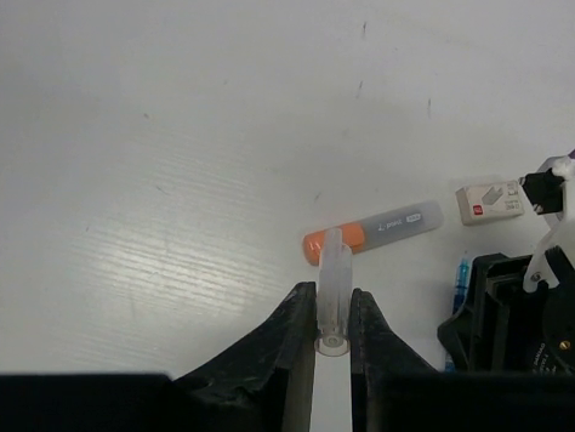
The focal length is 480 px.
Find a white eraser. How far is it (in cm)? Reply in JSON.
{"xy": [483, 203], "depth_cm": 40.1}
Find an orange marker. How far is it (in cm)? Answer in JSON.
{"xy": [390, 227], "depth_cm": 37.8}
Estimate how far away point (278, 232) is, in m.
0.365
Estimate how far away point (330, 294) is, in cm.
14.1
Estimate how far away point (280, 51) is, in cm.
38.8
